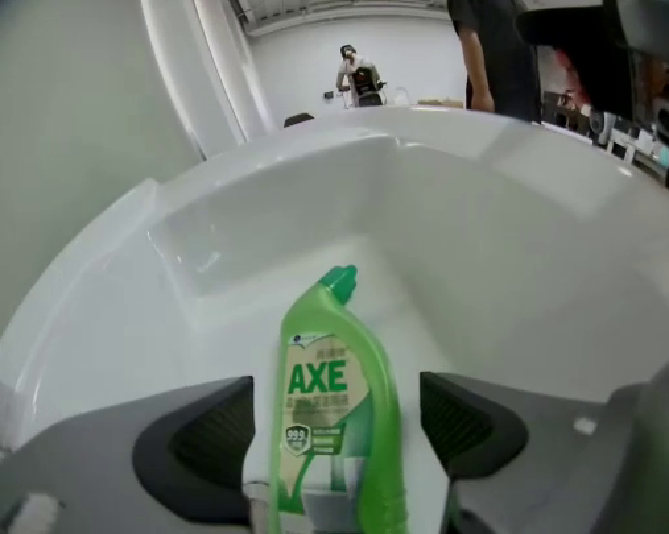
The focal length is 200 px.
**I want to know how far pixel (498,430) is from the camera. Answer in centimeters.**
3.4 cm.

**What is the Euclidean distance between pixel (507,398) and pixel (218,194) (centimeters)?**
27.0 cm.

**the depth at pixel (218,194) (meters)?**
0.199 m.

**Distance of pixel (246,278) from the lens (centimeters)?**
23.5 cm.

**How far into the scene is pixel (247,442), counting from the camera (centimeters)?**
6.3 cm.

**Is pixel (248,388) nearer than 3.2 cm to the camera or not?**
No.

